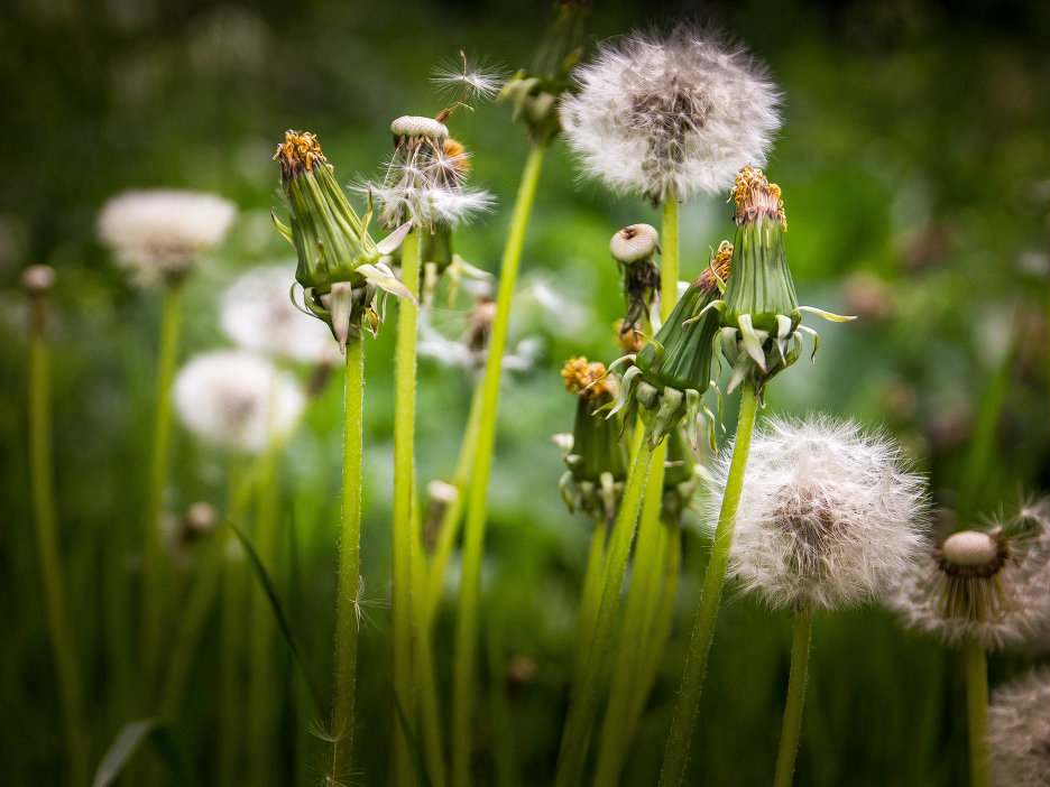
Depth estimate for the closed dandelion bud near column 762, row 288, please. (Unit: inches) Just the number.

7.2

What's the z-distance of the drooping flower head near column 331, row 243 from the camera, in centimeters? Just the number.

18.4

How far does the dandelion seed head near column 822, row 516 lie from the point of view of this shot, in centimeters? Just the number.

21.1

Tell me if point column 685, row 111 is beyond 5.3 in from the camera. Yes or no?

yes

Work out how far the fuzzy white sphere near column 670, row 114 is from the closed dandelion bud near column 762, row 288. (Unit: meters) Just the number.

0.049

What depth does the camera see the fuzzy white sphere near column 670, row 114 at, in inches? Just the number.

8.5

